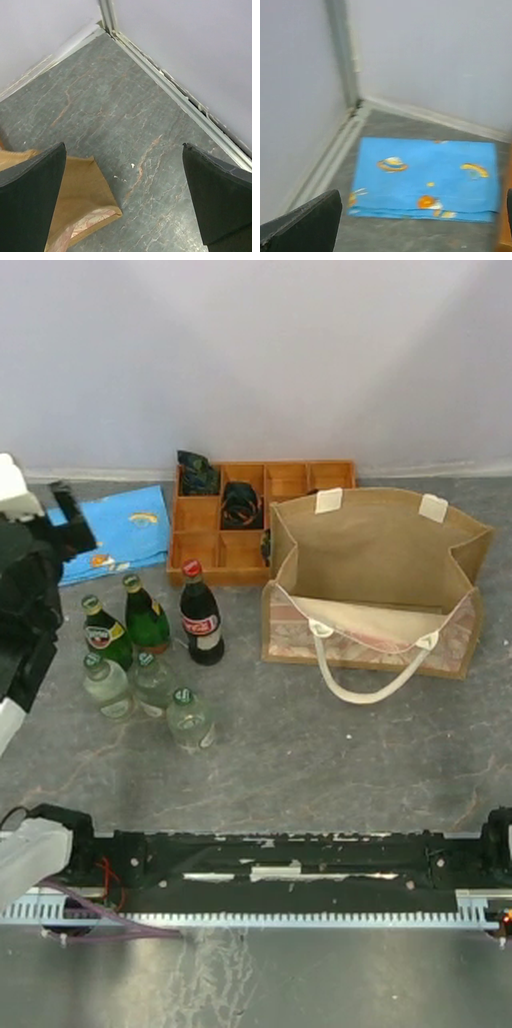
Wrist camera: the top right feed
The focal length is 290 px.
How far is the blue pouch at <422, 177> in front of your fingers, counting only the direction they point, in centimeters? Approx. 24.9 cm.
